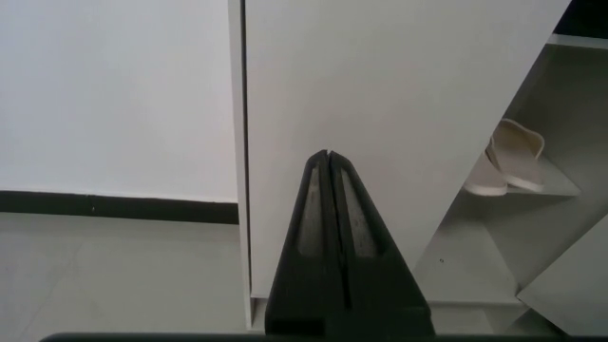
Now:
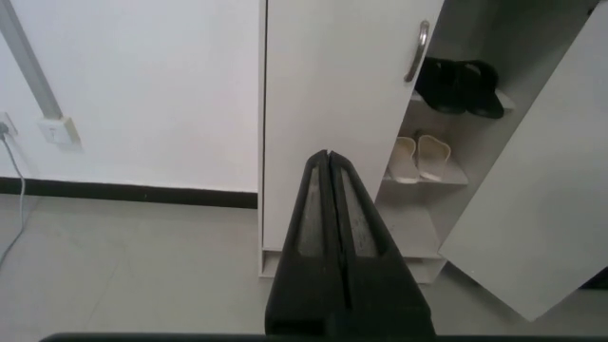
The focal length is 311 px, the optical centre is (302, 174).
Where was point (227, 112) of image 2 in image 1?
[195, 85]
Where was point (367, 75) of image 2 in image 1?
out of view
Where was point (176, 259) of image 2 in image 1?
[124, 303]
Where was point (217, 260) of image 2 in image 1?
[184, 304]
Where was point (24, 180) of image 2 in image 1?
out of view
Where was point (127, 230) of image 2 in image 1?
[61, 257]
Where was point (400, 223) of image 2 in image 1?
[452, 251]
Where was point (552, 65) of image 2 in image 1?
out of view
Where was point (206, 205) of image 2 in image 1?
[176, 221]
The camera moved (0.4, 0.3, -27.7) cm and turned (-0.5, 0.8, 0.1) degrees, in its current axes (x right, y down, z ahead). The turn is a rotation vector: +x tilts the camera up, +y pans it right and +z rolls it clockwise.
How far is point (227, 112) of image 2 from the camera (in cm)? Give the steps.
Match in image 1: (195, 85)
Lens distortion: small
Without the rotation = (195, 85) rotated by (0.5, -0.8, -0.1) degrees = (190, 82)
Disparity in x = 190 - 227 = -37 px
Pixels from centre = 190 - 302 = -112 px
Depth = (focal length × move right - pixels from centre × move ahead) / disparity = (311 × 0.4 - (-112) × (-27.7)) / (-37) = (124.4 - 3102.4) / (-37) = -2978 / (-37) = 80.5 cm
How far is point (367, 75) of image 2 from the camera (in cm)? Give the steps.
Match in image 1: out of view, so can't triangulate
Depth ≈ 47.0 cm
